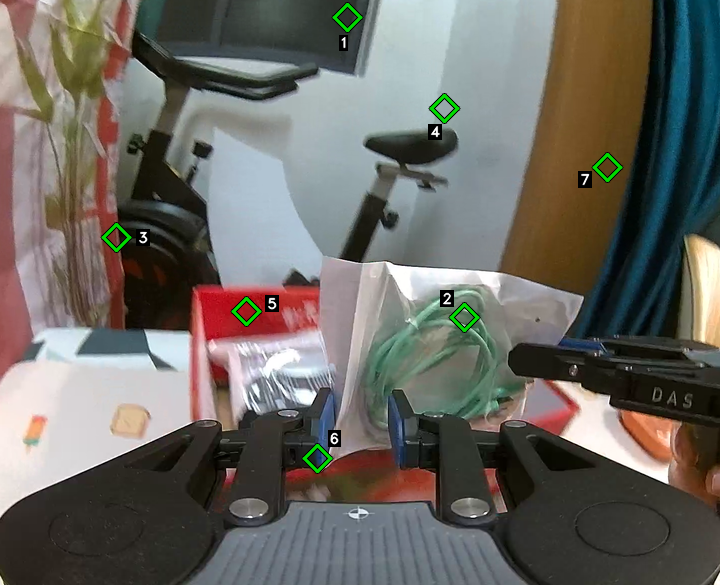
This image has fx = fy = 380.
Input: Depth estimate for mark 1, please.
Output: About 109.7 cm.
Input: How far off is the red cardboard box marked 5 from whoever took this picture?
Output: About 37.4 cm.
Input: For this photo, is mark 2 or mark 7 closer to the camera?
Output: Mark 2.
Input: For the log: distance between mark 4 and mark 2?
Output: About 118.3 cm.
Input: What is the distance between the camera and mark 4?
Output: About 113.4 cm.
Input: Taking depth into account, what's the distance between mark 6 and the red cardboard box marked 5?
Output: About 29.6 cm.
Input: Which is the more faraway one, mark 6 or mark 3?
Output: Mark 3.
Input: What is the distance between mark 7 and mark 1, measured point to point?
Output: About 100.8 cm.
